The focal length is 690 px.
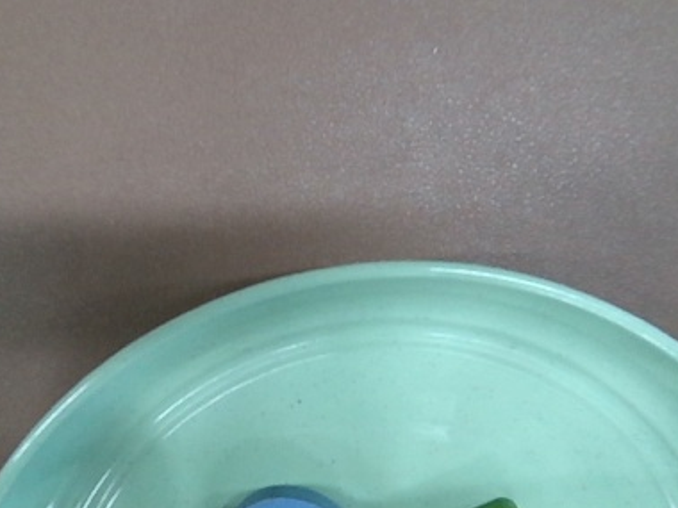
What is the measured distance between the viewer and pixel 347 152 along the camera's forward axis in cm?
15.7

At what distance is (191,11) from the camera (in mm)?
154

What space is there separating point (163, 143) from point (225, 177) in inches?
0.61

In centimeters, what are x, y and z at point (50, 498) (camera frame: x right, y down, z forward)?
(-6.1, 5.2, 14.1)

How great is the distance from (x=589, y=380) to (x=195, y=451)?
0.294 ft

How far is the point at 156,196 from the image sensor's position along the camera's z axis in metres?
0.156

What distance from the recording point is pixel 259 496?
0.502 feet

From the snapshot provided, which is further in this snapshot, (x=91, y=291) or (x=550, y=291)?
(x=91, y=291)

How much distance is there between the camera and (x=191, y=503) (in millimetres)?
154

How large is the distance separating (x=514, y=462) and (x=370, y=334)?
4.7 centimetres

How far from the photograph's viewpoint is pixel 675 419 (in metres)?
0.148

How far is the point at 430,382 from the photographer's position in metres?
0.155

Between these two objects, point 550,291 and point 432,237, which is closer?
point 550,291

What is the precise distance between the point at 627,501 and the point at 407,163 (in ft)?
0.309

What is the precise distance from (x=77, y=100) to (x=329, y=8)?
5.9 centimetres

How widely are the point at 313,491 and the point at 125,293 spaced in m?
0.063

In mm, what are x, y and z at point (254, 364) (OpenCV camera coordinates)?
(-19, 24, 150)

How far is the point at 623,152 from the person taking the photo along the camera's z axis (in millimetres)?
160

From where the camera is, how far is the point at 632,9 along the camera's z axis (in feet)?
0.521

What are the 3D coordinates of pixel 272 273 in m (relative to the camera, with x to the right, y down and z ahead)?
(-0.015, 0.005, 0.158)
